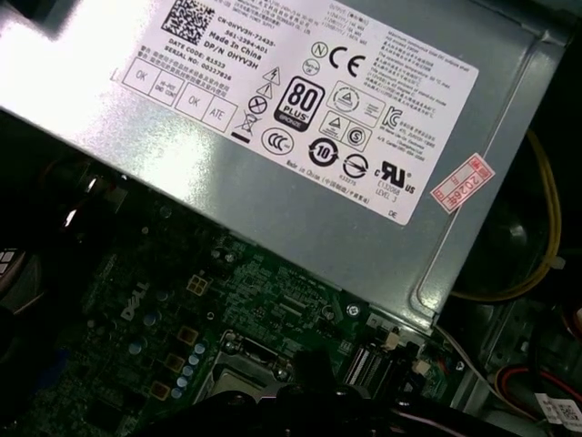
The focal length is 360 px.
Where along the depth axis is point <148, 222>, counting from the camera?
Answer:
22.7 centimetres
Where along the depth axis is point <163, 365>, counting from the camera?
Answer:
22.0 centimetres
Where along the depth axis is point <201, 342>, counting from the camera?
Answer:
22.2 centimetres
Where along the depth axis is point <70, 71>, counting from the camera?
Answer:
8.7 centimetres
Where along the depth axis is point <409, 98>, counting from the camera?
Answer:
8.6 centimetres
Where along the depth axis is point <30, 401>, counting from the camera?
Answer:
21.9 centimetres
